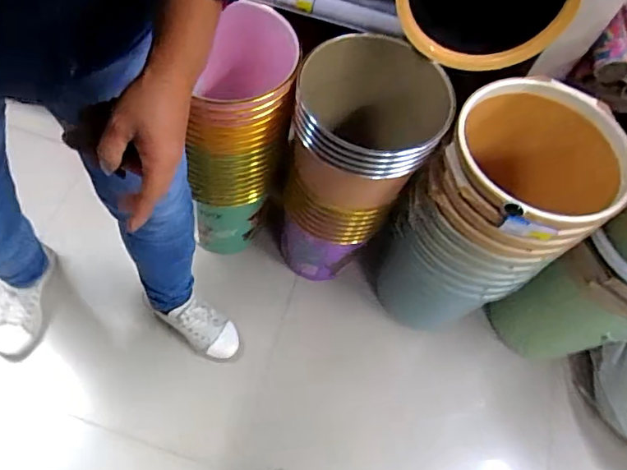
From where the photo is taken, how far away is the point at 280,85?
826 mm

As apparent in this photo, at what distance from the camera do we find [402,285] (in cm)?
107.2

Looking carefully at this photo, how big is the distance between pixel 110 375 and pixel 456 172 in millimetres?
846

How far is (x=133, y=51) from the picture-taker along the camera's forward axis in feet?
1.89

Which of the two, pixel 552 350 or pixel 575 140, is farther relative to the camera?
pixel 552 350

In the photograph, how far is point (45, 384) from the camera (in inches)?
43.04

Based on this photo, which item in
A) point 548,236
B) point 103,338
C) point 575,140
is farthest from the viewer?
point 103,338

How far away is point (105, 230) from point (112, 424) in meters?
0.46

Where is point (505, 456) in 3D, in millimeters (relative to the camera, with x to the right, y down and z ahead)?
(424, 497, 1262)

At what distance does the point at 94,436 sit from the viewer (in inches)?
41.85

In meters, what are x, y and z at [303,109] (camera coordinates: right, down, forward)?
(-0.019, -0.198, 0.829)

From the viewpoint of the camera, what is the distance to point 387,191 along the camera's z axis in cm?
93.6

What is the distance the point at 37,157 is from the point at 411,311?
957 millimetres

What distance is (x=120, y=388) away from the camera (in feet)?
3.73

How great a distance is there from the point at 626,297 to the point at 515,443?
493mm

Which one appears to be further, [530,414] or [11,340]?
[530,414]

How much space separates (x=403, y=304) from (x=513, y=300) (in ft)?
0.82

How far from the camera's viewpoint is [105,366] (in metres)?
1.15

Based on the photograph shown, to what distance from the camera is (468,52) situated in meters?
0.87

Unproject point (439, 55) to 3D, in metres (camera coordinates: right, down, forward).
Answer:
(0.196, -0.288, 0.863)

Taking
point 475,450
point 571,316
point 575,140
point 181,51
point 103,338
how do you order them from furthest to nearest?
point 475,450
point 103,338
point 571,316
point 575,140
point 181,51

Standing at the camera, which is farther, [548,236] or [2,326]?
[2,326]

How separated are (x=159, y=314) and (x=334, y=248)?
40.2cm
